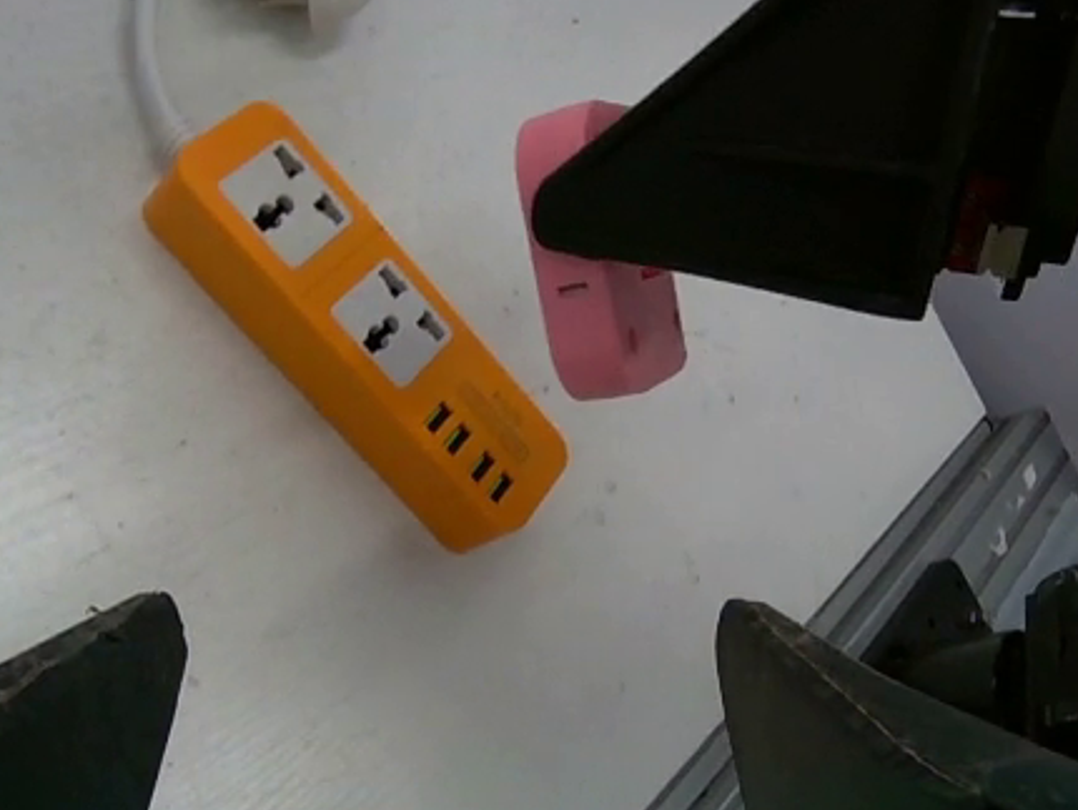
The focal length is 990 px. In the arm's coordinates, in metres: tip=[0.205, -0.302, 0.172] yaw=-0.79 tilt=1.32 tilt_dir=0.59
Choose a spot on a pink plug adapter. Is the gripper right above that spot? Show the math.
Pink plug adapter: pixel (612, 324)
Where the gripper would land: (113, 739)
Gap right in the image ≈ 0.050 m
Gap up in the image ≈ 0.077 m
Image right, in the arm's axes = (cos(yaw), sin(yaw)) = (cos(-0.79), sin(-0.79)) = (0.704, -0.710)
Image up, in the arm's axes = (-sin(yaw), cos(yaw)) = (0.710, 0.704)
Move = gap right × image right + gap up × image up = 0.050 × (0.704, -0.710) + 0.077 × (0.710, 0.704) = (0.090, 0.019) m
Goal = tip + move = (0.205, -0.302) + (0.090, 0.019) = (0.295, -0.283) m
Distance to move = √(0.090² + 0.019²) = 0.092 m
Lined up (within 0.02 m)? 0.092 ≥ 0.02, so no
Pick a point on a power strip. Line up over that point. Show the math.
Power strip: pixel (256, 214)
Where the gripper would land: (113, 739)
Gap right in the image ≈ 0.010 m
Gap up in the image ≈ 0.155 m
Image right, in the arm's axes = (cos(yaw), sin(yaw)) = (cos(-0.79), sin(-0.79)) = (0.704, -0.710)
Image up, in the arm's axes = (-sin(yaw), cos(yaw)) = (0.710, 0.704)
Move = gap right × image right + gap up × image up = 0.010 × (0.704, -0.710) + 0.155 × (0.710, 0.704) = (0.117, 0.102) m
Goal = tip + move = (0.205, -0.302) + (0.117, 0.102) = (0.322, -0.200) m
Distance to move = √(0.117² + 0.102²) = 0.155 m
Lined up before moving (within 0.02 m)? 0.155 ≥ 0.02, so no
